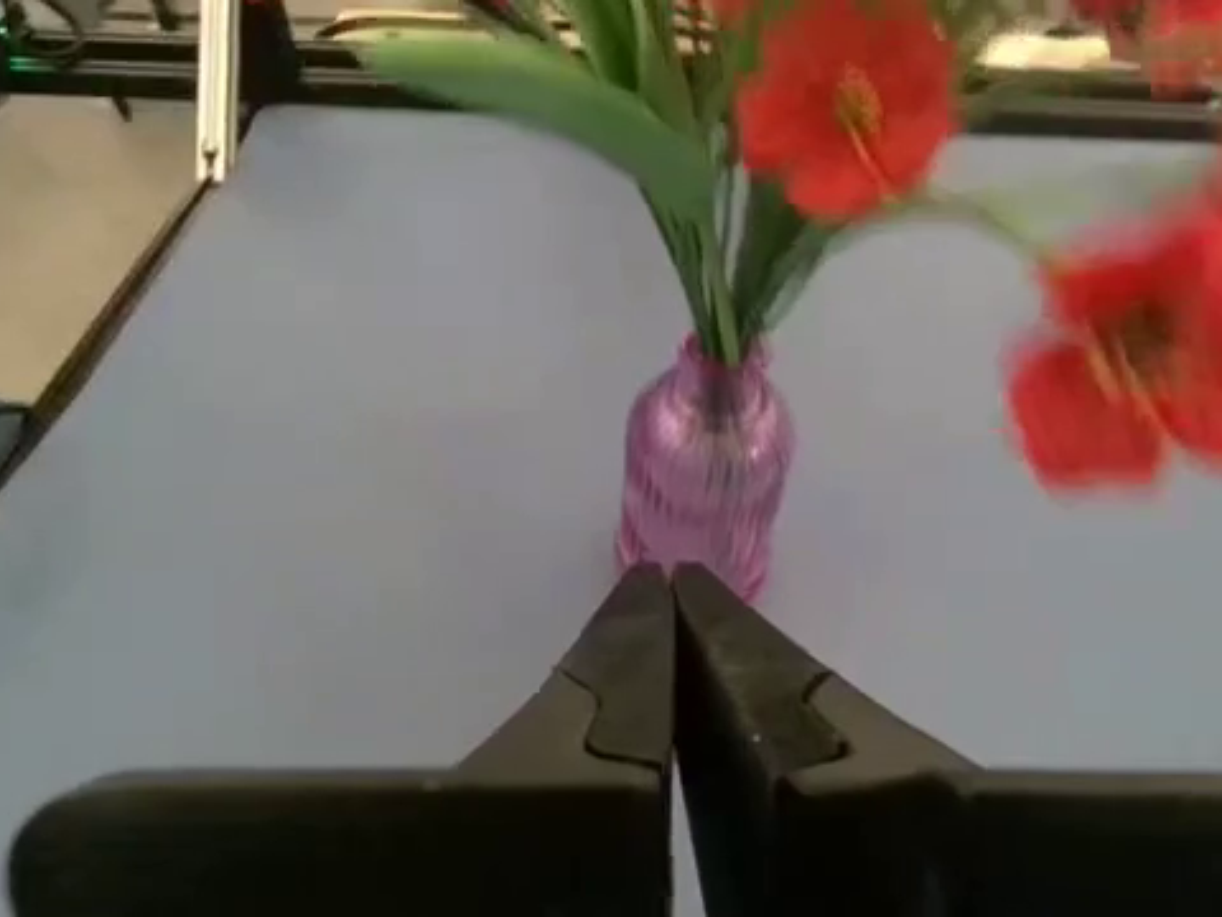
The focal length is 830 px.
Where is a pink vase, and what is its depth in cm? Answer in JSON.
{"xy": [709, 424], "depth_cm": 27.3}
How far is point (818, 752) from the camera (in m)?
0.060
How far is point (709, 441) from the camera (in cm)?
27.4
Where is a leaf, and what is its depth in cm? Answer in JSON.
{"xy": [556, 105], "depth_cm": 17.6}
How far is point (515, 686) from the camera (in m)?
0.319
